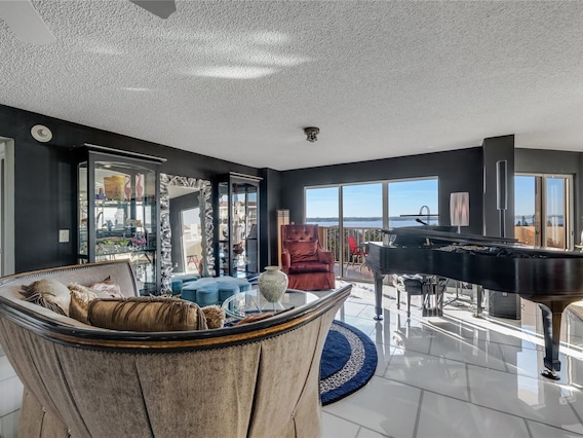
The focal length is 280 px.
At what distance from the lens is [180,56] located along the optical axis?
188cm

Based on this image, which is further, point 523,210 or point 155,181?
point 523,210

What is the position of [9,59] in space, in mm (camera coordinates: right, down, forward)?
(-1900, -1077, 1889)

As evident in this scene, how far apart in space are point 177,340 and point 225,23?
1.64m

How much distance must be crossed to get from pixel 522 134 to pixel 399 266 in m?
2.65

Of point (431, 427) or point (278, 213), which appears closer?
point (431, 427)

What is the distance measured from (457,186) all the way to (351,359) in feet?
11.9

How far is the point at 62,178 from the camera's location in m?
3.07

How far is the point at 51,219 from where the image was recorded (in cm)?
297

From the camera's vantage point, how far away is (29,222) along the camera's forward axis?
281cm

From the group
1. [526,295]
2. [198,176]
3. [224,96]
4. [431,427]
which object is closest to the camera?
[431,427]

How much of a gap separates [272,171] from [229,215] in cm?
172

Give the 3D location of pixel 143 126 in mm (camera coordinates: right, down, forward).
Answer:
(-1768, -1096, 3350)

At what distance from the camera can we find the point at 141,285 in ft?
12.1

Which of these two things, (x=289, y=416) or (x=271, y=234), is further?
(x=271, y=234)

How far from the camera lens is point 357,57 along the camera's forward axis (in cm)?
191

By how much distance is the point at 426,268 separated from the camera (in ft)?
9.13

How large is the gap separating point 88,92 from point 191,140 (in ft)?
5.16

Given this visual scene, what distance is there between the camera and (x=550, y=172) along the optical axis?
490 cm

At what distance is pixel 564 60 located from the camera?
196cm

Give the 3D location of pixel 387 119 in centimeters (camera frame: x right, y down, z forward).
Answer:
(107, -110, 314)

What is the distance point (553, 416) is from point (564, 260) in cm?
100

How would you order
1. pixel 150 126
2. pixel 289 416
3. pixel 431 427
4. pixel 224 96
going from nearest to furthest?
pixel 289 416, pixel 431 427, pixel 224 96, pixel 150 126
